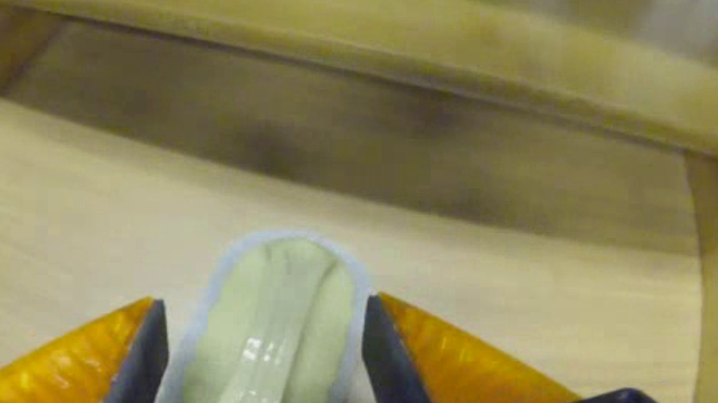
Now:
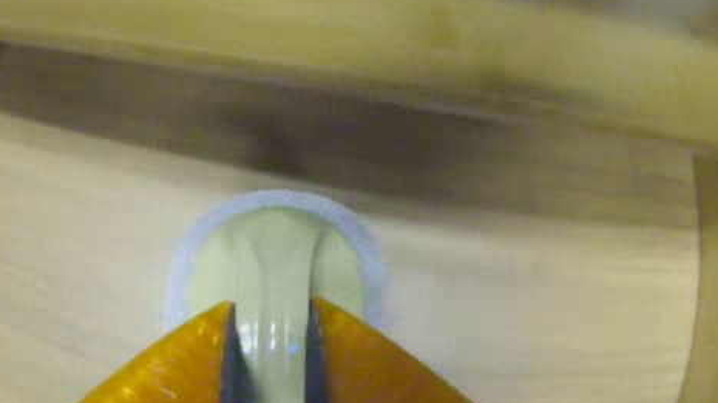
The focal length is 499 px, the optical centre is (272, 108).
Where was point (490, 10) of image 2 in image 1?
[525, 22]
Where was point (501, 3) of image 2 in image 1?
[534, 18]
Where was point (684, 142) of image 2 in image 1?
[691, 141]
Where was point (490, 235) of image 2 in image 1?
[510, 249]
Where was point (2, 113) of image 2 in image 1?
[36, 110]
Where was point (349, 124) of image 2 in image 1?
[379, 143]
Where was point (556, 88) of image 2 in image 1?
[584, 82]
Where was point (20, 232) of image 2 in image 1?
[42, 223]
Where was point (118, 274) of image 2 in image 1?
[143, 269]
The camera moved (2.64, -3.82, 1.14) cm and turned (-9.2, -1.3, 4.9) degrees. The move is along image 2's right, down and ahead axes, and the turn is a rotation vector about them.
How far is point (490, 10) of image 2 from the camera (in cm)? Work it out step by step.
Match in image 1: (525, 22)
Lens distortion: too large to triangulate
Depth by eye ≈ 15.7 cm
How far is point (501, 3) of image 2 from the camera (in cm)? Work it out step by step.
Match in image 1: (534, 18)
Lens distortion: too large to triangulate
Depth by eye ≈ 15.9 cm
